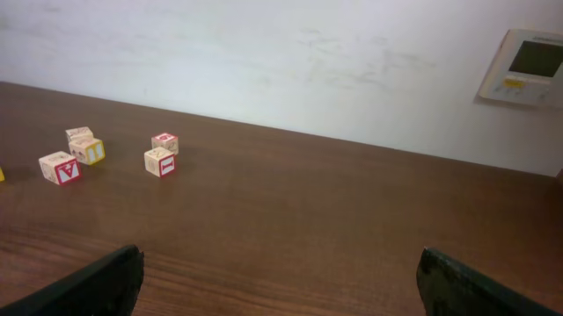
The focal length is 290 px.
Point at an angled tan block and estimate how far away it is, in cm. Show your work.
Position in the image: (159, 156)
Edge pixels: (158, 147), (161, 176)
Apparent span = √((161 - 158)² + (176 - 147)²) = 29 px
True span ≈ 4.5 cm
Distance from the camera = focal length × true span / apparent span = 290 × 4.5 / 29 = 45.0 cm
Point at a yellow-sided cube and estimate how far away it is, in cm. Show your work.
Position in the image: (86, 147)
Edge pixels: (84, 139), (90, 164)
Apparent span = √((90 - 84)² + (164 - 139)²) = 26 px
True span ≈ 3.8 cm
Distance from the camera = focal length × true span / apparent span = 290 × 3.8 / 26 = 42.4 cm
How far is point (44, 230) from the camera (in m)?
0.305
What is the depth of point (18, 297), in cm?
24.1
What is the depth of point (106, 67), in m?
0.618
